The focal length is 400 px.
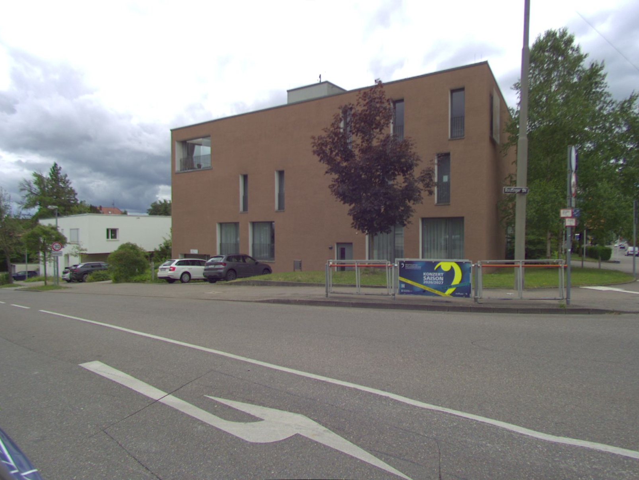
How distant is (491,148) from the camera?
67.6ft

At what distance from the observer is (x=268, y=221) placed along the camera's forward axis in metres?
26.2

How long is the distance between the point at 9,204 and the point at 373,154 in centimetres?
3624

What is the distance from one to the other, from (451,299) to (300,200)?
50.4 ft

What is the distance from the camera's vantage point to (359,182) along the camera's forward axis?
1604cm

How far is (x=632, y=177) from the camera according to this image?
18344mm

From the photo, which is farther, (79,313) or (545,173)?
(545,173)

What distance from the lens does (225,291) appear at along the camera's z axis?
55.2 feet

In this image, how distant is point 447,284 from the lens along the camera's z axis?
10.2 m

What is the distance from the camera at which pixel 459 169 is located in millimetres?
19912

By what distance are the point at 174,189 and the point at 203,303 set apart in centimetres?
2028

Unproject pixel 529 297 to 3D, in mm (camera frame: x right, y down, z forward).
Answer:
(5066, 1338, 9702)

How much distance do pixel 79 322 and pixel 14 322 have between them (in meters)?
2.11

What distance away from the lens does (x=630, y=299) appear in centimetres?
1047

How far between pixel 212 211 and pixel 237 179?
3.23m

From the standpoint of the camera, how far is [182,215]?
30661mm

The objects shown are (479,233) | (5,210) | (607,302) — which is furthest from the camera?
(5,210)

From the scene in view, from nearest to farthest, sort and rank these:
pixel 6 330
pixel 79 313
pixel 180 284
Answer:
pixel 6 330 → pixel 79 313 → pixel 180 284

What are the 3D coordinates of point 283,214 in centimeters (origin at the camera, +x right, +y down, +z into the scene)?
(-232, -161, 2558)

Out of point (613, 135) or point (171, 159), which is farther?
point (171, 159)

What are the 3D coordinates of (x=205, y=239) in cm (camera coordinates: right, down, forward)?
(-842, -1, 2933)

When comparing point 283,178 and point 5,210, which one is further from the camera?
point 5,210

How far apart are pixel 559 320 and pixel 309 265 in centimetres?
1715
